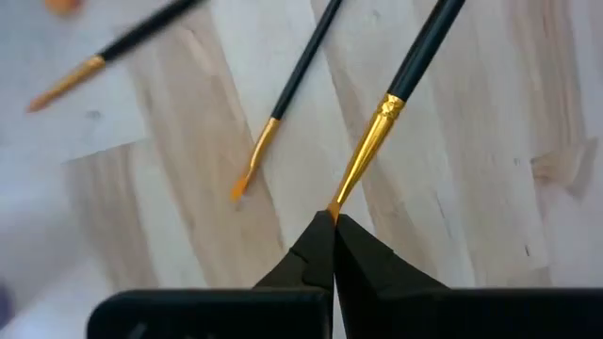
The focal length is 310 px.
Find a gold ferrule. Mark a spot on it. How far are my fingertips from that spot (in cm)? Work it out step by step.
Where the fingertips would meet: pixel (332, 225), depth ≈ 11.0 cm
Gold ferrule: pixel (270, 127), depth ≈ 14.0 cm
Ahead = object depth − fingertip depth = 14.0 − 11.0 = 3.0 cm
Right of the fingertips ≈ -2.5 cm
Down from the fingertips ≈ -4.0 cm
Distance = √(ahead² + right² + down²) = √(3.0² + (-2.5)² + (-4.0)²) = 5.6 cm
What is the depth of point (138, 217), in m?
0.141
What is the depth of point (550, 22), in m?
0.149
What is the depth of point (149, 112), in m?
0.135
